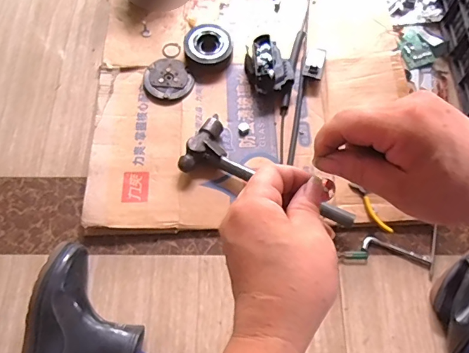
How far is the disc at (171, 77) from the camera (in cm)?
88.9
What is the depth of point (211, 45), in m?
0.889
